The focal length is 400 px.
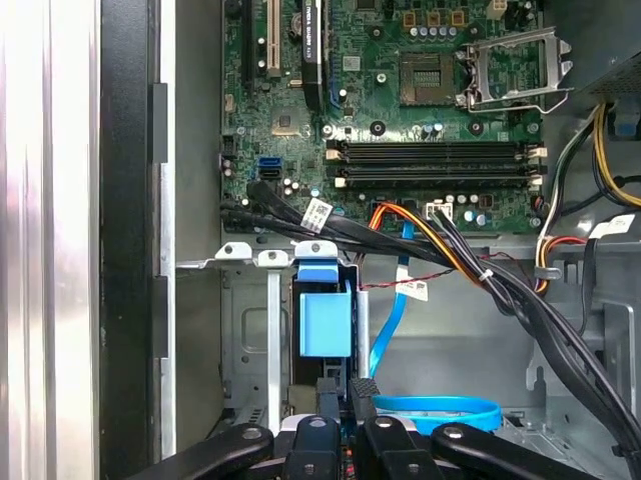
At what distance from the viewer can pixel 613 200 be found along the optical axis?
27.4cm

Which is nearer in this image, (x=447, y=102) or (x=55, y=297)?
(x=447, y=102)

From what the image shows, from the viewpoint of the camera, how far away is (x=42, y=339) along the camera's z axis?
0.332 m

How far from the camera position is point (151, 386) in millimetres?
152

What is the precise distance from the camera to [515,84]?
30.4 cm

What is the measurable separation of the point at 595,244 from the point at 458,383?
0.495 feet

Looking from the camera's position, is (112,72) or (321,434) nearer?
(321,434)

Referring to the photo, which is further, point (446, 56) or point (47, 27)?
point (47, 27)

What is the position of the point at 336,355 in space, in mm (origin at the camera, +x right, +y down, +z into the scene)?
(7, 46, 164)

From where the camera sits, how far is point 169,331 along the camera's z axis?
0.156 metres

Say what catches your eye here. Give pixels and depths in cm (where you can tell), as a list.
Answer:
- light-blue flat cable (435,409)
- disk bracket (326,321): 16.4 cm
- green motherboard (402,99): 30.7 cm

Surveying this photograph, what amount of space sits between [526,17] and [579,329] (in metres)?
0.234

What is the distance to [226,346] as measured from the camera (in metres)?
0.320

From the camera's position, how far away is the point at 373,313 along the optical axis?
0.318m

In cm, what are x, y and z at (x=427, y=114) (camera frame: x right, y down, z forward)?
(8.5, -10.1, 30.8)

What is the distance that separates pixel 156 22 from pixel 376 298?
236 mm

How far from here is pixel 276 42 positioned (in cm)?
29.8

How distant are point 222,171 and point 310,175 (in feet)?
0.221
